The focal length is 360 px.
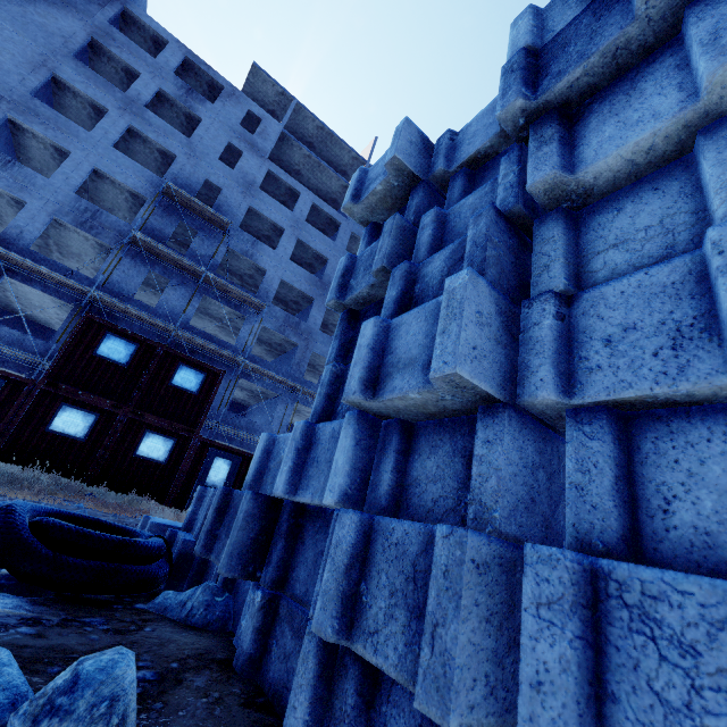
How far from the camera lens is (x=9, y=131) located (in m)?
20.3

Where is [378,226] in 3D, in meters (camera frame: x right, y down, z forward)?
(0.11, -0.96, 2.54)

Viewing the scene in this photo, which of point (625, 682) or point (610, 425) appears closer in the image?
point (625, 682)

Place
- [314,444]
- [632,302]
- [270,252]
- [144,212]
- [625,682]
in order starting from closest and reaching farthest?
[625,682]
[632,302]
[314,444]
[144,212]
[270,252]

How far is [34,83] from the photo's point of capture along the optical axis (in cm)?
1977

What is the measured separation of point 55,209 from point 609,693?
86.1ft

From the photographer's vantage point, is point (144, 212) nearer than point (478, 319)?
No

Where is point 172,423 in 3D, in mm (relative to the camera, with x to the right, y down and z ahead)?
(-6804, 2120, 12922)

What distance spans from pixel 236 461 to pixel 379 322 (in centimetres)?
1395

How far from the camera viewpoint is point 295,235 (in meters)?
27.8

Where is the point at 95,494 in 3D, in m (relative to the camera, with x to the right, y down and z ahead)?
(-6.53, 3.20, 8.88)

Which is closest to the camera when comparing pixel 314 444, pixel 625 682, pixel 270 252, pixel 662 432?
pixel 625 682

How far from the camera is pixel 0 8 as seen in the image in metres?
19.6

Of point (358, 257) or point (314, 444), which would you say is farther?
point (358, 257)

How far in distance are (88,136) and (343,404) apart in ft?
91.2

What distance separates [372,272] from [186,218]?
83.9 ft

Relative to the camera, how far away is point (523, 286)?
1.35 m

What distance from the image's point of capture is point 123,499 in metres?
9.70

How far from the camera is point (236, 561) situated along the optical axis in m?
1.69

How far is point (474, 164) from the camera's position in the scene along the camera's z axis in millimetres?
2025

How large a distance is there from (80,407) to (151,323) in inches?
371

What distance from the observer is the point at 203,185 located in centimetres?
2603

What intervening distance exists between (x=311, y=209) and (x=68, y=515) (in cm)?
3189
